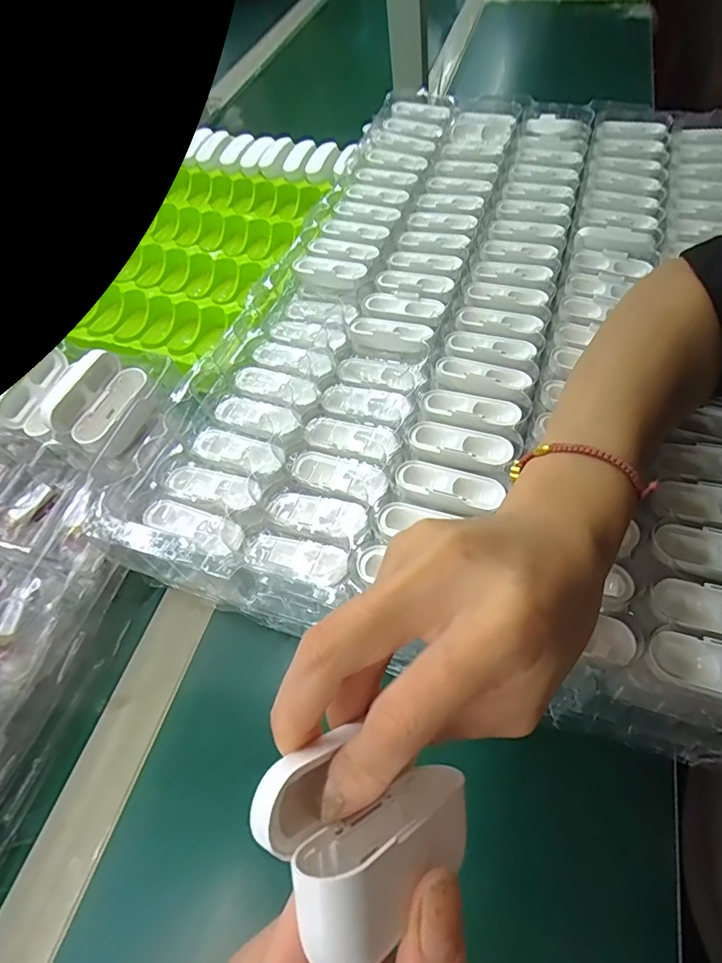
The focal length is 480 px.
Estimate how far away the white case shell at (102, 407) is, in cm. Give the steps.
Edges: (129, 366), (72, 451)
True span: about 7.1 cm
Apparent span = sqrt((129 - 72)^2 + (451 - 366)^2) = 102 px
Distance from the camera = focal length * true span / apparent span = 480 * 7.1 / 102 = 33.4 cm
